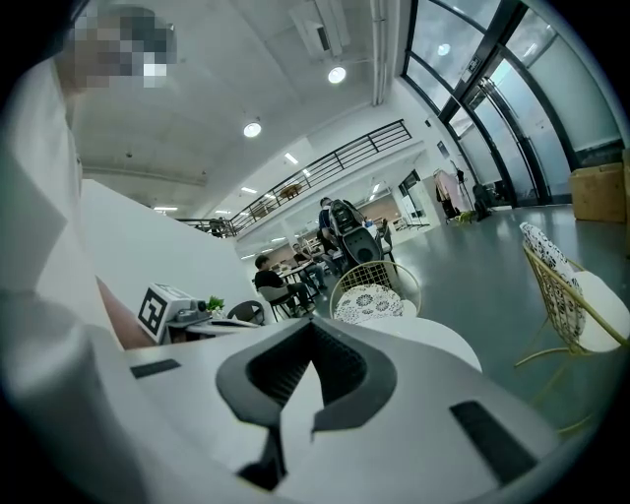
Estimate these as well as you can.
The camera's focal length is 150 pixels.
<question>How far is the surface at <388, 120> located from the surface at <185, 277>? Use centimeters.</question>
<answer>670</answer>
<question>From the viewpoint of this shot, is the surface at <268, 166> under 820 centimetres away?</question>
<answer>Yes.</answer>
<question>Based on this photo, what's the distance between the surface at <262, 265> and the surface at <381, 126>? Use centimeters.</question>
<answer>534</answer>
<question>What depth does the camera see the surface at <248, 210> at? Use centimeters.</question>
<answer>563</answer>
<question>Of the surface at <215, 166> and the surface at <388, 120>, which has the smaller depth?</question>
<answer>surface at <388, 120></answer>
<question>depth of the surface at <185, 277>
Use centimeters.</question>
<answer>207</answer>
